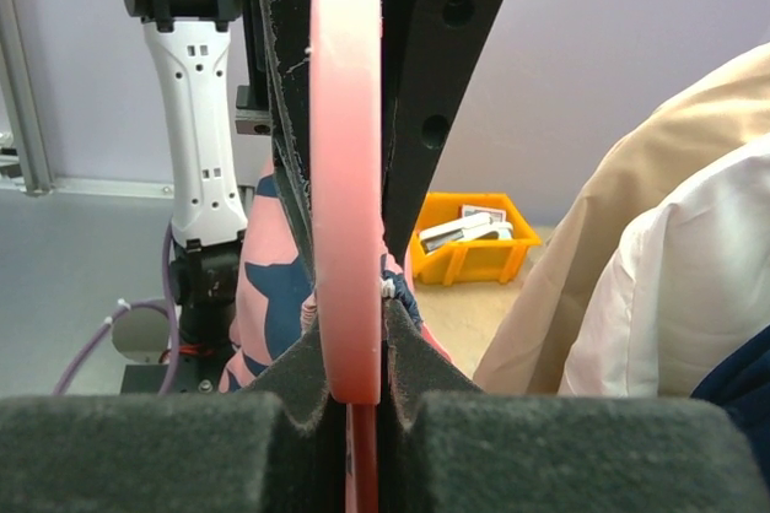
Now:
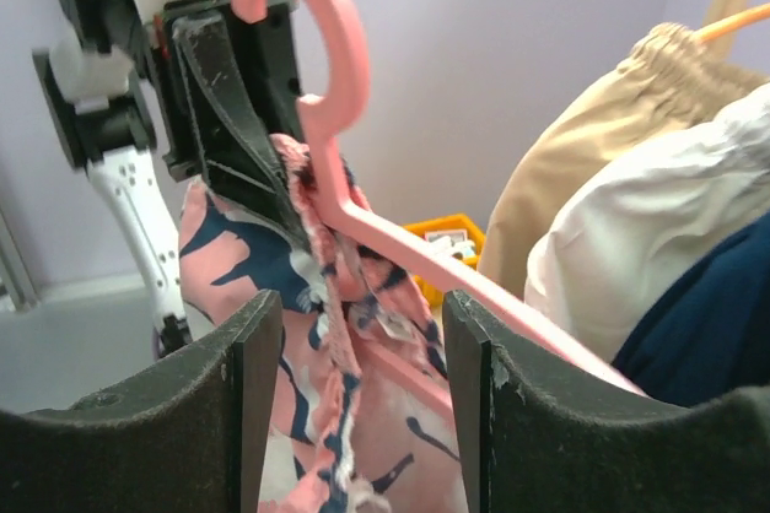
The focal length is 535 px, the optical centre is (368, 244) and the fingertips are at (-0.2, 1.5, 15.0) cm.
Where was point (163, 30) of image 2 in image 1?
out of view
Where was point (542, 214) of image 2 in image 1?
[644, 193]
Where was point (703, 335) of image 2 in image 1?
out of view
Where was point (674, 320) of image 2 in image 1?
out of view
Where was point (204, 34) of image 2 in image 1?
out of view
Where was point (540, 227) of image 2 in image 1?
[639, 207]
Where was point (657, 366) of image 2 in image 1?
out of view
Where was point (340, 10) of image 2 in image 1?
out of view
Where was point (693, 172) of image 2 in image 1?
out of view
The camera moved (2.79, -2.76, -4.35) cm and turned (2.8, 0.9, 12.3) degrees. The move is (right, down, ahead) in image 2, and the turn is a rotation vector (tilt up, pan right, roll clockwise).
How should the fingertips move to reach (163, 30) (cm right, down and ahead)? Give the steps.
In image 1: out of view, so can't triangulate
Depth: about 23.8 cm
Right of the camera = (x - centre x) * depth / focal length = (163 - 368) * 23.8 / 535 = -9.1 cm
Down from the camera = (y - centre y) * depth / focal length = (30 - 244) * 23.8 / 535 = -9.5 cm
Offset = (right, down, depth) - fingertips = (-9.1, -9.5, 23.8) - (-0.2, 1.5, 15.0) = (-8.9, -11.0, 8.8) cm
Between the fingers? no
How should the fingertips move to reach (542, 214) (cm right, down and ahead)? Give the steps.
In image 1: (644, 193)
Lens distortion: small
Corrected for the turn = (644, 193) rotated by (-2.8, -0.9, -12.3) degrees = (618, 164)
Disparity in x = 618 - 542 = 76 px
Pixels from centre = 618 - 368 = 250 px
Depth = (focal length * move right - pixels from centre * move ahead) / disparity = (535 * 2.79 - 250 * (-4.35)) / 76 = (1492.65 - (-1087.5)) / 76 = 2580.15 / 76 = 33.9 cm
Right of the camera = (x - centre x) * depth / focal length = (542 - 368) * 33.9 / 535 = 11.0 cm
Down from the camera = (y - centre y) * depth / focal length = (214 - 244) * 33.9 / 535 = -1.9 cm
Offset = (right, down, depth) - fingertips = (11.0, -1.9, 33.9) - (-0.2, 1.5, 15.0) = (11.2, -3.4, 18.9) cm
Between the fingers? no
